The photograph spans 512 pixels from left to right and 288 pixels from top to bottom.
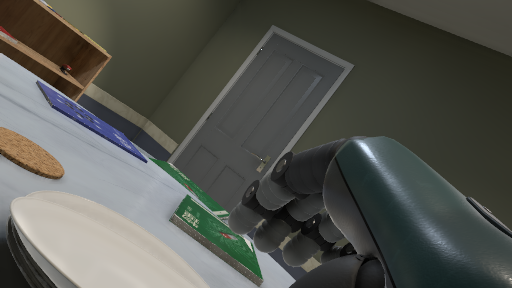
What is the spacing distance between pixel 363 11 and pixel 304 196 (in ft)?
11.714

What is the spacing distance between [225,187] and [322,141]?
86.1 cm

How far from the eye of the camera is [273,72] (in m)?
3.612

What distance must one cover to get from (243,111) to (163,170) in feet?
8.226

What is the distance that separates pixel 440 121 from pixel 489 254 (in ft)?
10.139

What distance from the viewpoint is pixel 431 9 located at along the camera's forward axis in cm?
301.1

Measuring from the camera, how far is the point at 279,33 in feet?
12.177

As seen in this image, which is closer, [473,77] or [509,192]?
[509,192]

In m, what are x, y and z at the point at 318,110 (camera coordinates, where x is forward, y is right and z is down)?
(3.293, 0.488, -0.262)

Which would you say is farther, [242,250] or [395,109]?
[395,109]

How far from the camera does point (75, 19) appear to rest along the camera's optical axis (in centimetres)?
299.5

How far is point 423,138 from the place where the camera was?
2.914m

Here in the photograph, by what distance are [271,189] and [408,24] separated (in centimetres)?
342.5

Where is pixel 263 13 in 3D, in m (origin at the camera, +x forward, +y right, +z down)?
(3.880, 0.069, -1.201)

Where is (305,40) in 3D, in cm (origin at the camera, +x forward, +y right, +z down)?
(359.0, 42.2, -88.2)

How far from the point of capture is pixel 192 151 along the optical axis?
11.984 ft

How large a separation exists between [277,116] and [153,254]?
10.031 feet

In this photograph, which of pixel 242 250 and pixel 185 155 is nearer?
pixel 242 250

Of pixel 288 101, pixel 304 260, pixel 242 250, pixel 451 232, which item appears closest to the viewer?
pixel 451 232

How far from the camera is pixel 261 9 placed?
3907mm

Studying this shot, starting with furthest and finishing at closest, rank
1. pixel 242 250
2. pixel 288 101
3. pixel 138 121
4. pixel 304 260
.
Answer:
pixel 138 121 > pixel 288 101 > pixel 242 250 > pixel 304 260

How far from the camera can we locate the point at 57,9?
2.871 m

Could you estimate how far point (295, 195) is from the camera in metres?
0.184
